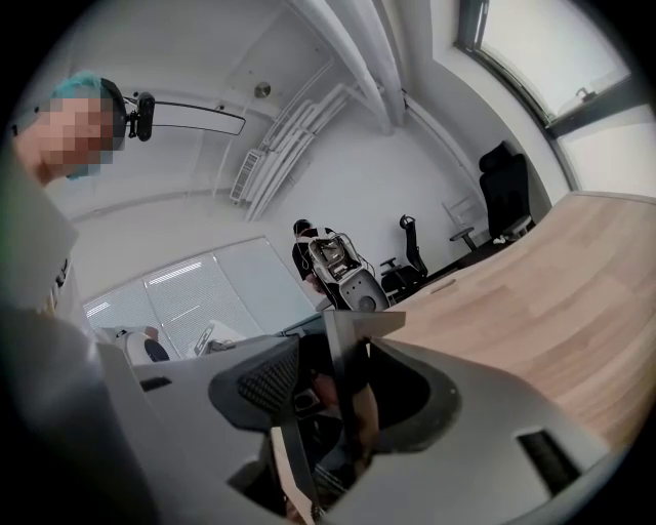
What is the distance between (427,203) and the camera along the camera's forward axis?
172.5 cm

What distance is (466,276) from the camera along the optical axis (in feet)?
1.446

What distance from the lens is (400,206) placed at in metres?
1.901

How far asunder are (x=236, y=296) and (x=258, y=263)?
0.725 m

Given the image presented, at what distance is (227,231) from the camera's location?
2367 millimetres

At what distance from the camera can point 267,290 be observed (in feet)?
7.896

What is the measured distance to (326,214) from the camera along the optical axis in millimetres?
2409

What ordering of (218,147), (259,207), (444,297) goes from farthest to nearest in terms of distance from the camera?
(259,207), (218,147), (444,297)

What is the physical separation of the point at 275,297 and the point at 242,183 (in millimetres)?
1883

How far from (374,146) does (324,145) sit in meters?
0.807

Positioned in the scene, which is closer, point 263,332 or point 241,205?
point 263,332

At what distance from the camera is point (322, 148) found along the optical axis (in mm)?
2134

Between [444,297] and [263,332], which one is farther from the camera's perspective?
[263,332]

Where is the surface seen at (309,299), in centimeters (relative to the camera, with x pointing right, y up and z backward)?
(-41.0, -69.8, -291.0)

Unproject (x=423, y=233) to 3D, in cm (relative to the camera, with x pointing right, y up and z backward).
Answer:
(123.0, 39.9, -185.2)

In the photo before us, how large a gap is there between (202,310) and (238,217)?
1.774 metres

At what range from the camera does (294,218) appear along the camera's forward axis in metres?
2.710
